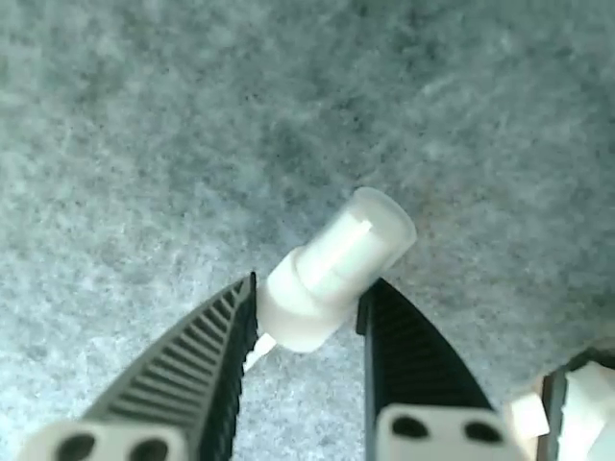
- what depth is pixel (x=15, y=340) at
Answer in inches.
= 5.3
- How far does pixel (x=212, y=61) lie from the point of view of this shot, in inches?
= 4.1
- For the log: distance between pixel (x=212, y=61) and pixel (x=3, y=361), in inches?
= 4.6
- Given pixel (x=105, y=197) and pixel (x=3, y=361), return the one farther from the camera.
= pixel (x=3, y=361)
